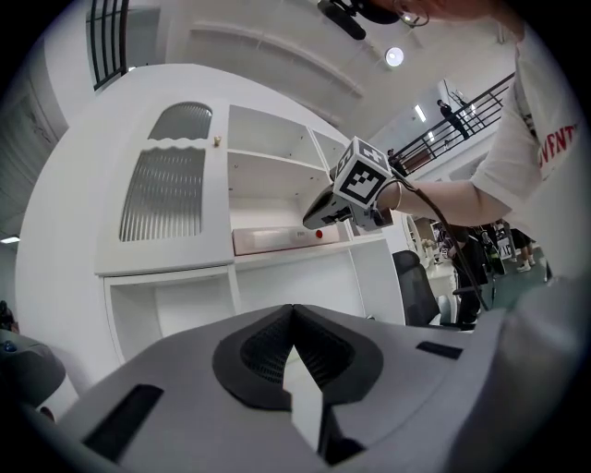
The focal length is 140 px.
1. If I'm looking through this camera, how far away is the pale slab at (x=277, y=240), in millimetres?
Approximately 319 millimetres.
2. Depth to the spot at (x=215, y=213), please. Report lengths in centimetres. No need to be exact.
Its depth is about 26 centimetres.
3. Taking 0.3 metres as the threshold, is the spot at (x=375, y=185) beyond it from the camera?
Nope
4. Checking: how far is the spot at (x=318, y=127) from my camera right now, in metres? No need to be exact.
It's 1.19 metres away.
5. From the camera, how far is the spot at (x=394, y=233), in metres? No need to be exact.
Its depth is about 1.28 metres.
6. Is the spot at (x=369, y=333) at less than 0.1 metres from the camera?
Yep
